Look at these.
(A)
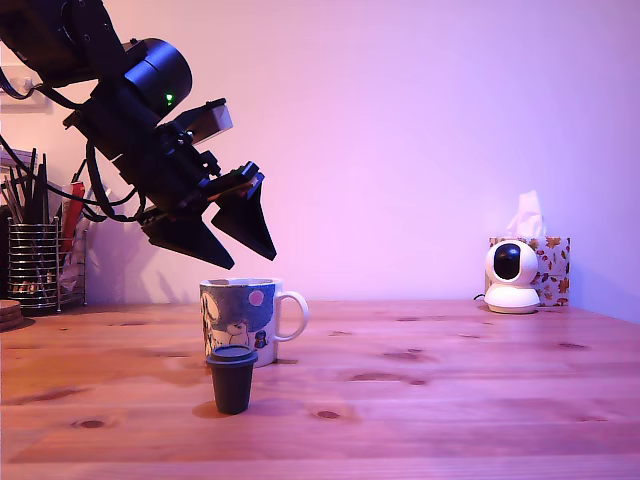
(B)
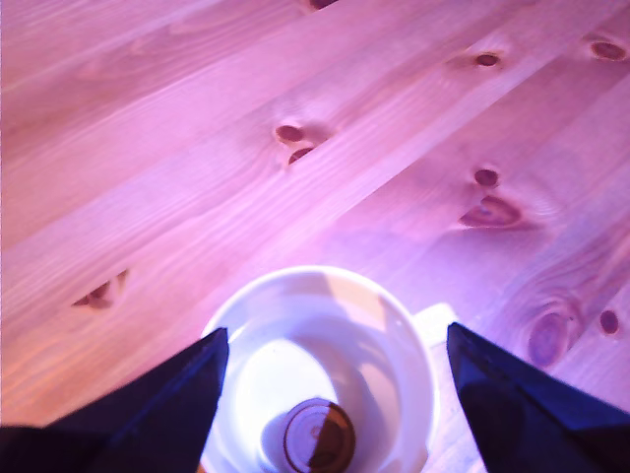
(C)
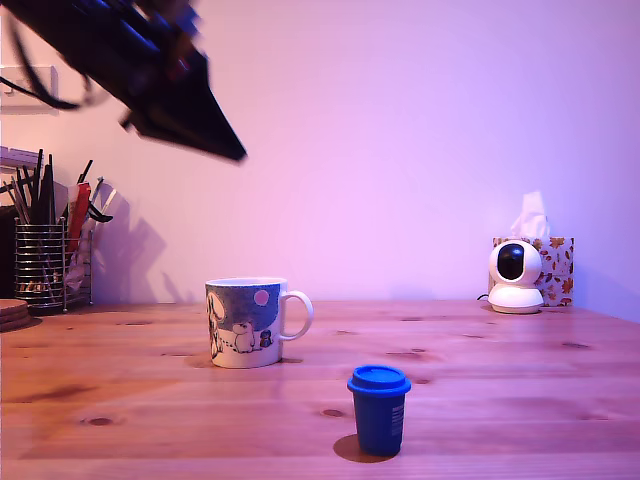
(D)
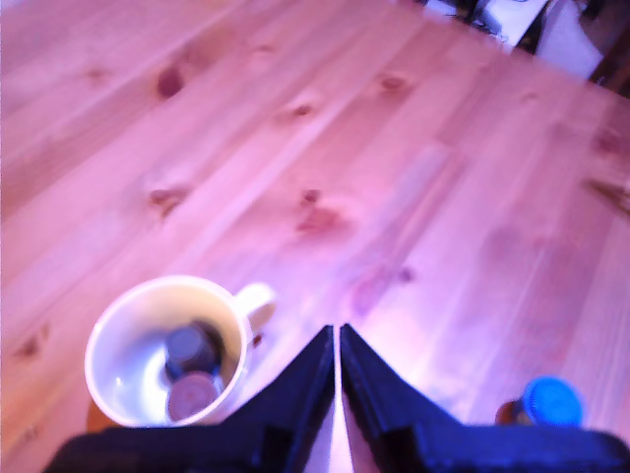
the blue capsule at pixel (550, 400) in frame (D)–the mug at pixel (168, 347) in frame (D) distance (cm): 24
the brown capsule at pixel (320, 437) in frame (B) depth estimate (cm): 17
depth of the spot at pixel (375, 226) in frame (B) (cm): 26
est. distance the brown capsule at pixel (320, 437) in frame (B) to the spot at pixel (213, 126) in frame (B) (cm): 20
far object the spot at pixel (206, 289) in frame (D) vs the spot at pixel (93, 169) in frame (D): spot at pixel (93, 169) in frame (D)
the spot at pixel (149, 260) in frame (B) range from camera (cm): 24
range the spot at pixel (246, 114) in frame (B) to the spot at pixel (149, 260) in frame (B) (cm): 11
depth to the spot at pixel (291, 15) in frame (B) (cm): 33
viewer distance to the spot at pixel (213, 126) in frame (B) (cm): 28
